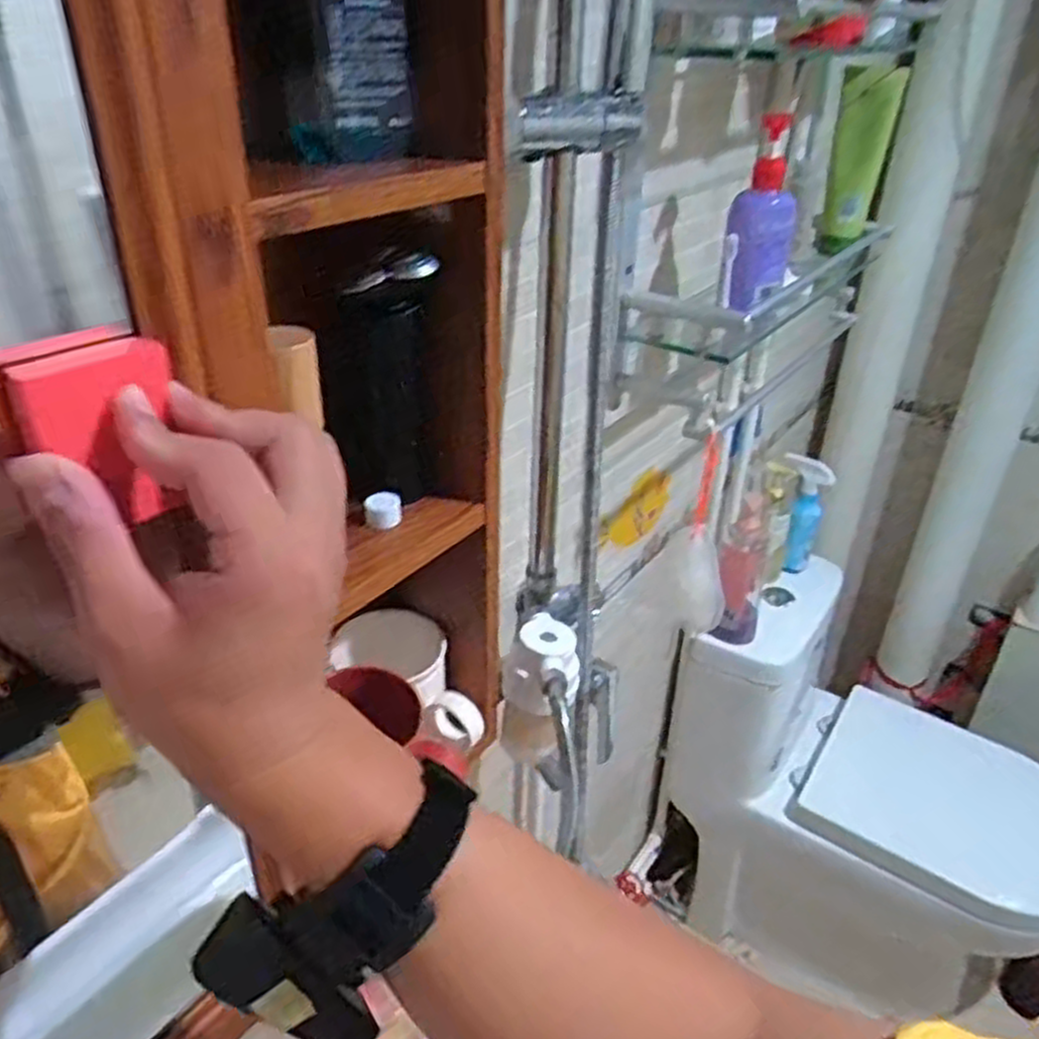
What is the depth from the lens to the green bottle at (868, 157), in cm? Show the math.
Edge pixels: (881, 64), (830, 253)
Physical size parallel to the image plane: about 24.1 cm
Size in pixels = sqrt((881 - 830)^2 + (253 - 64)^2) = 196 px
Focal length: about 810 px
Depth = focal length * physical size / size in pixels = 810 * 24.1 / 196 = 99.6 cm
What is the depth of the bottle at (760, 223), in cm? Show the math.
Edge pixels: (766, 113), (748, 312)
Physical size parallel to the image plane: about 19.7 cm
Size in pixels = sqrt((766 - 748)^2 + (312 - 113)^2) = 200 px
Depth = focal length * physical size / size in pixels = 810 * 19.7 / 200 = 79.8 cm
